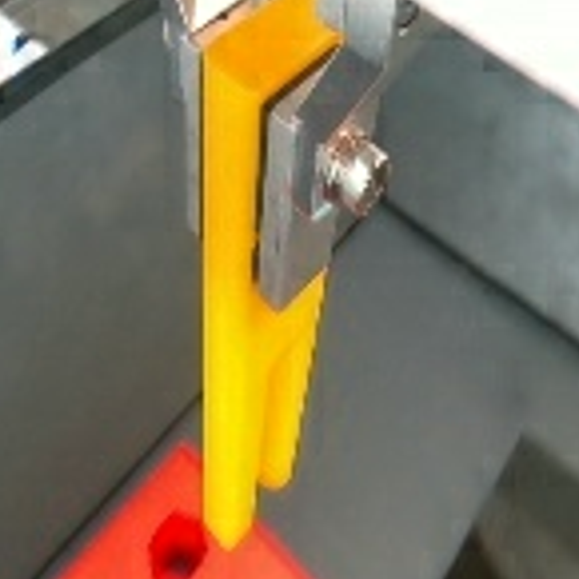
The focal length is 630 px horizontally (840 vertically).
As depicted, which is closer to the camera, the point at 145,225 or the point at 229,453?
the point at 229,453

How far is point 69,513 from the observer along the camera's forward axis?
42.6 centimetres

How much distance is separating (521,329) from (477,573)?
22.1cm

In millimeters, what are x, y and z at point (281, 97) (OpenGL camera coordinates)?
(-2, 28, -128)

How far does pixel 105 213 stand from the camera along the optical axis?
45.4cm

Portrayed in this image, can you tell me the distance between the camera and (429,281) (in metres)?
0.598

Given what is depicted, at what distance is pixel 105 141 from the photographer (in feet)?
1.499

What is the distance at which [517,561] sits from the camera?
452 mm

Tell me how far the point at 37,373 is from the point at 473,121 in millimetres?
424

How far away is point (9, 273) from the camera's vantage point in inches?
16.03

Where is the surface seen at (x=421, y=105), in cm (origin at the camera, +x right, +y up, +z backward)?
(12.4, 13.1, -63.1)

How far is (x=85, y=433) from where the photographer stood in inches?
17.17

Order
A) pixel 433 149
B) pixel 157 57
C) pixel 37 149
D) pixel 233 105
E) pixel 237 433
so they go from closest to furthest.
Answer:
pixel 233 105 → pixel 237 433 → pixel 37 149 → pixel 157 57 → pixel 433 149

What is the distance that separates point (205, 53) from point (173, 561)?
33.9 centimetres

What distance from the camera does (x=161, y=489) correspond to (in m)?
0.404

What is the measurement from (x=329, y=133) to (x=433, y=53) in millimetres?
547

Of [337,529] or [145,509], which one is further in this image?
[337,529]

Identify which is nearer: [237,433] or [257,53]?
[257,53]

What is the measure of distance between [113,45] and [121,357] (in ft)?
0.570

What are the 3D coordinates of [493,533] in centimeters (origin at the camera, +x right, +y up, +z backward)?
(14.7, -13.3, -46.2)

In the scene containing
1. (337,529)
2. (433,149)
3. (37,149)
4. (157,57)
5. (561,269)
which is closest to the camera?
(37,149)

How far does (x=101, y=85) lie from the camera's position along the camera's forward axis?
45.7cm
